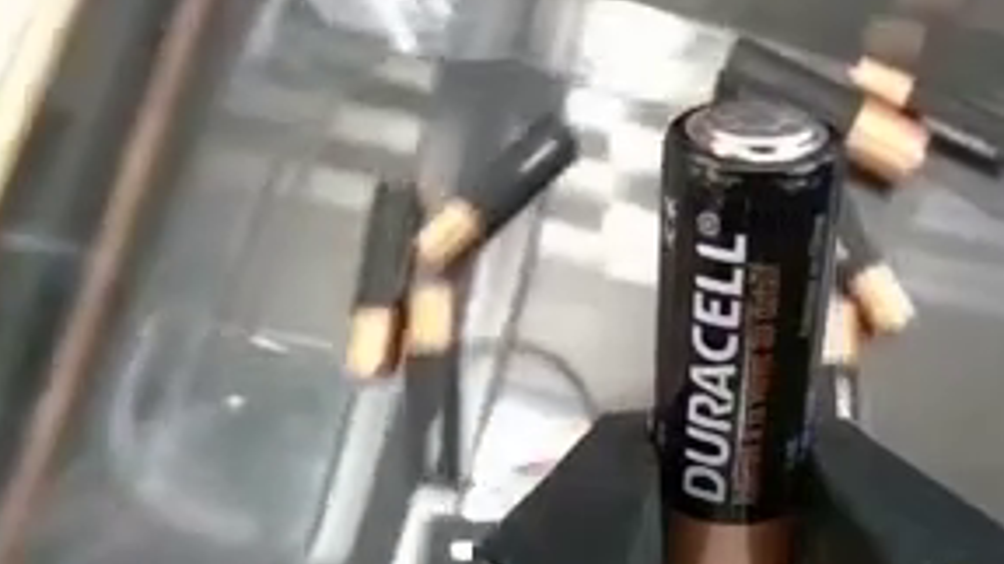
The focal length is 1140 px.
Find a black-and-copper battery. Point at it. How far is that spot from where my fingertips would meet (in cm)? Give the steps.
Where the fingertips would meet: at (727, 477), depth ~ 11.0 cm
Black-and-copper battery: at (746, 173), depth ~ 8.3 cm
Ahead = object depth - fingertip depth = 8.3 - 11.0 = -2.7 cm
Right of the fingertips ~ -0.1 cm
Down from the fingertips ~ -2.7 cm
Straight-line distance = sqrt(ahead**2 + right**2 + down**2) = sqrt((-2.7)**2 + (-0.1)**2 + (-2.7)**2) = 3.8 cm
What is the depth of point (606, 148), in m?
0.267
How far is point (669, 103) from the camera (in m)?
0.269
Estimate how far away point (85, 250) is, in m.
0.259
